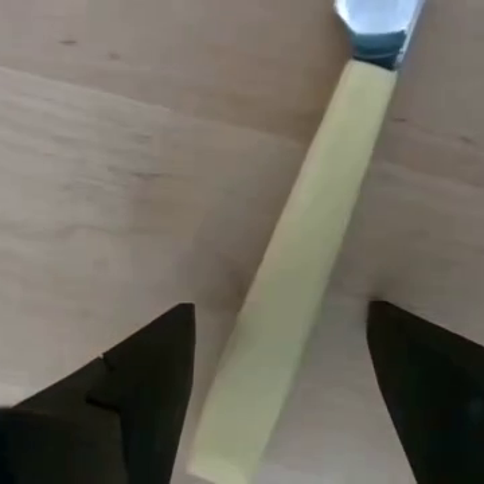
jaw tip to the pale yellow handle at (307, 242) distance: 1 in.
